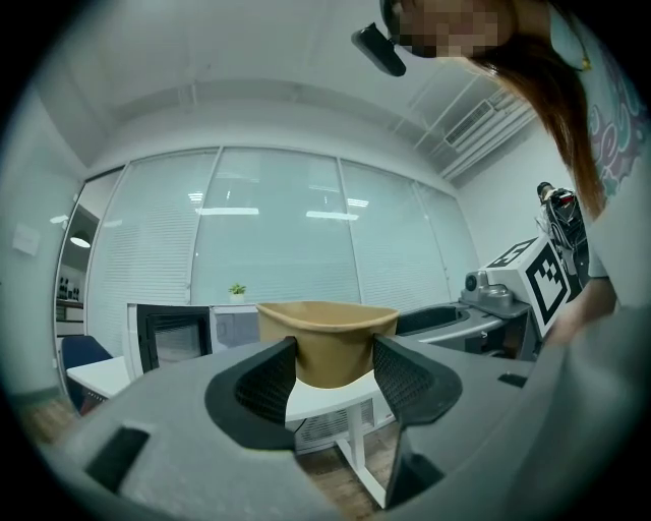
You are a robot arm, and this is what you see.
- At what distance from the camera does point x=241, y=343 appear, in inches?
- 27.1 inches
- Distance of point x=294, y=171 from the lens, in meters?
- 1.126 meters
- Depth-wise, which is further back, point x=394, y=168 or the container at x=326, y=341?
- Point x=394, y=168
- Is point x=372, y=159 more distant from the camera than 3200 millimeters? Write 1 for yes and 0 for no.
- 0
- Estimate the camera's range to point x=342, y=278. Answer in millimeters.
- 1008 millimeters
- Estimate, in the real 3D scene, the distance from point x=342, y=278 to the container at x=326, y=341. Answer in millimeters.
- 928 millimeters
